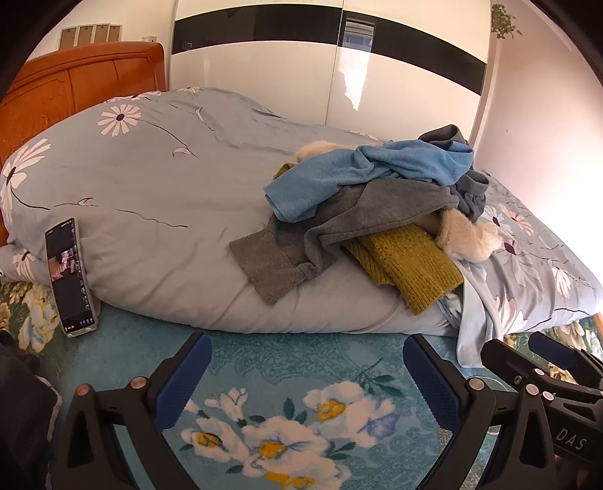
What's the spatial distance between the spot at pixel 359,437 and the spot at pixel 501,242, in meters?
roughly 0.418 meters
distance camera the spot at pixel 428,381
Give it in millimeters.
roughly 79 millimeters
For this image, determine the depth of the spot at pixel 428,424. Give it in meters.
roughly 0.184 meters
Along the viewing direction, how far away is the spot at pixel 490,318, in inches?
roughly 8.8 inches
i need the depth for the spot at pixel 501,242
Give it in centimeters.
roughly 32.7 centimeters
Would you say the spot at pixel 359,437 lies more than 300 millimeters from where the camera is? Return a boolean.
false
